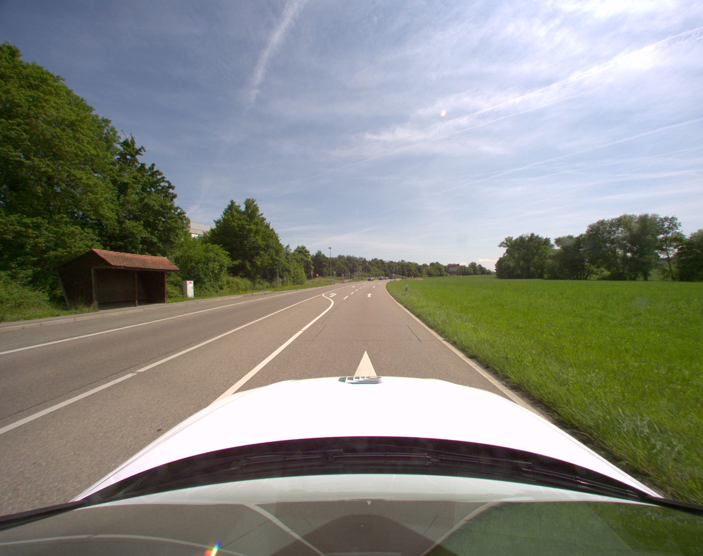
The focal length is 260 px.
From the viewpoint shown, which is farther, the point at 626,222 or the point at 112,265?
the point at 626,222

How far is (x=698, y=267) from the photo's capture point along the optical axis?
178 ft

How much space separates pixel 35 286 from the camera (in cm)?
1271

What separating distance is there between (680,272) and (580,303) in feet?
268

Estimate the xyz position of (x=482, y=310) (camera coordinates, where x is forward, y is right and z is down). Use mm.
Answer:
(10555, 5053, 1357)

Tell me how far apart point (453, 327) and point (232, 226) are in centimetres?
3232

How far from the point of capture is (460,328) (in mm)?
6807

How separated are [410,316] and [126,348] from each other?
8674 millimetres

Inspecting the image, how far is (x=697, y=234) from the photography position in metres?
55.8

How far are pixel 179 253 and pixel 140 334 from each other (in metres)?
18.7

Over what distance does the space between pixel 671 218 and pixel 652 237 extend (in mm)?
5967

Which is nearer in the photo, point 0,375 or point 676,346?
point 0,375

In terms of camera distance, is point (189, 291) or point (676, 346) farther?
point (189, 291)

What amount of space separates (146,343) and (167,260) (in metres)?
14.3

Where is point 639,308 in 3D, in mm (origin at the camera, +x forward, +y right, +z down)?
(10043, 10800, 1219)

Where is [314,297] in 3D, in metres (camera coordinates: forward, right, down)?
(21.09, -3.38, 1.64)

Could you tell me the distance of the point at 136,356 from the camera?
5.22m

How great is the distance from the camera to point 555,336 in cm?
656

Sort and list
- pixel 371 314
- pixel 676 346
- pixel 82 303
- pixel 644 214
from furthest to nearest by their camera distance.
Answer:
1. pixel 644 214
2. pixel 82 303
3. pixel 371 314
4. pixel 676 346

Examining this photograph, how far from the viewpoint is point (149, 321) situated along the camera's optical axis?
9.91 meters

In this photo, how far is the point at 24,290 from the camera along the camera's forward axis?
473 inches

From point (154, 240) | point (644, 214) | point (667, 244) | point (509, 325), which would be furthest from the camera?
point (644, 214)

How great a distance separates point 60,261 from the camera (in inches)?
525
